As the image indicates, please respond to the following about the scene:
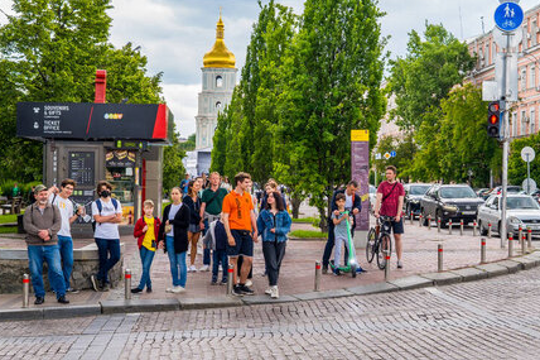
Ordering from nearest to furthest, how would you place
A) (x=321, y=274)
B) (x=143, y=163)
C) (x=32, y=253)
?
(x=32, y=253), (x=321, y=274), (x=143, y=163)

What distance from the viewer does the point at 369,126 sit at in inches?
932

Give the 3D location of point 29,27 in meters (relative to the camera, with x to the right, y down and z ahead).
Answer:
(-8.51, -5.41, 27.67)

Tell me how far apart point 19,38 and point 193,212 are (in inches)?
630

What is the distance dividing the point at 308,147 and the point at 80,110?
269 inches

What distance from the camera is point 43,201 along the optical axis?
1143 centimetres

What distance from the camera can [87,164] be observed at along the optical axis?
76.7 feet

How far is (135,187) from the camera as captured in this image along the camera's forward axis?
79.4ft

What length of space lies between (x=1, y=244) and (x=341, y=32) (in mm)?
11741

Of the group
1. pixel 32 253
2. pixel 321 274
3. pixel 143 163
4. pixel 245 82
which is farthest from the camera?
pixel 245 82

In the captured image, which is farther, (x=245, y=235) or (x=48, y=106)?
(x=48, y=106)

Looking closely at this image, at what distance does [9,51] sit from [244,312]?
2035 centimetres

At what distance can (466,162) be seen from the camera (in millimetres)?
64218

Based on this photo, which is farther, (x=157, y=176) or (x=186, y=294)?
(x=157, y=176)

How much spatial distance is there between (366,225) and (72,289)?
8871 mm

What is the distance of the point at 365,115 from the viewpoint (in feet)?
78.4

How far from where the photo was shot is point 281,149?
86.3ft

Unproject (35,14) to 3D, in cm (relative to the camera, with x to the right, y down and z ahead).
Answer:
(-841, -594, 2809)

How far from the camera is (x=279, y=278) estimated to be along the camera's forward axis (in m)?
14.0

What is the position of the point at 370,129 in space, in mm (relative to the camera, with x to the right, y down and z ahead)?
(3055, -1537, 23707)

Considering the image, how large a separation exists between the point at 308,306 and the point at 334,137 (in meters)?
12.6

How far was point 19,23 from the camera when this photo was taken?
27.6 m
